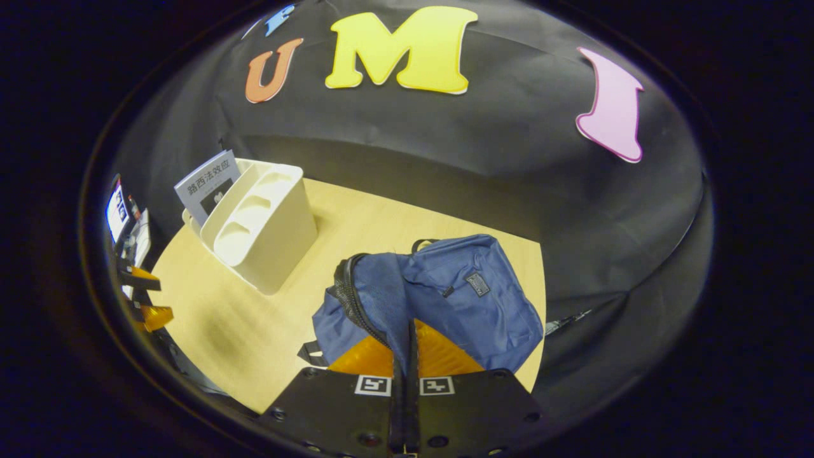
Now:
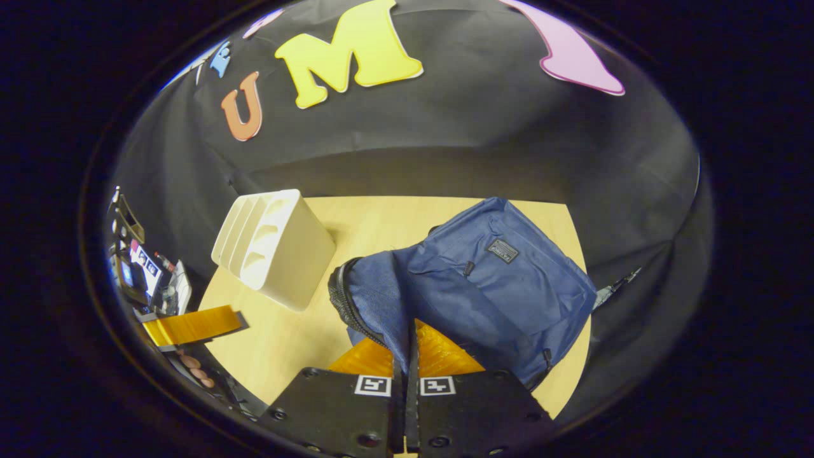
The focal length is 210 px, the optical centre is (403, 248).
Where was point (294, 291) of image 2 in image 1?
[270, 273]
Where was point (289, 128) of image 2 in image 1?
[306, 103]
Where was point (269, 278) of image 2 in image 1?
[250, 255]
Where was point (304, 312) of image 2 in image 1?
[273, 296]
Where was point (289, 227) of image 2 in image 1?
[283, 205]
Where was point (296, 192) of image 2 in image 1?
[298, 170]
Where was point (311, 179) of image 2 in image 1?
[307, 159]
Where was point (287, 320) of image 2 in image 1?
[254, 303]
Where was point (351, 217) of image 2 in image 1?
[339, 208]
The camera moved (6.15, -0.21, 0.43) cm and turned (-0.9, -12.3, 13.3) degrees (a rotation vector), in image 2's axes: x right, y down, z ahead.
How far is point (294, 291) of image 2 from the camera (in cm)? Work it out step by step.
Same point in image 1: (270, 273)
Lens distortion: too large to triangulate
Depth ≈ 39.1 cm
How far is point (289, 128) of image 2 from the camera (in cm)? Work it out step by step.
Same point in image 1: (306, 103)
Lens distortion: too large to triangulate
Depth ≈ 44.2 cm
